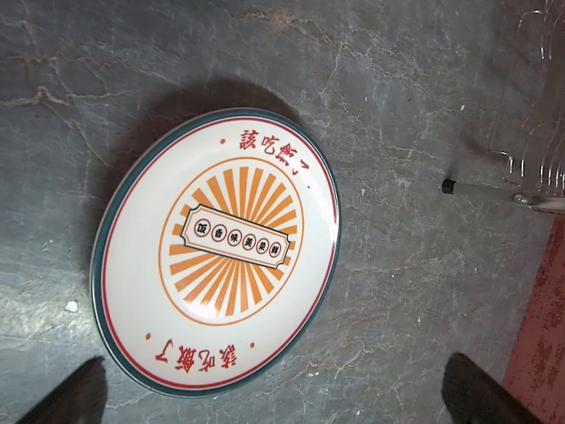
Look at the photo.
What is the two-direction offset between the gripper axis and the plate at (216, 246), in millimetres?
left: 40, down: 54
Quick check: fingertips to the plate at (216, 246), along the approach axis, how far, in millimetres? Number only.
125
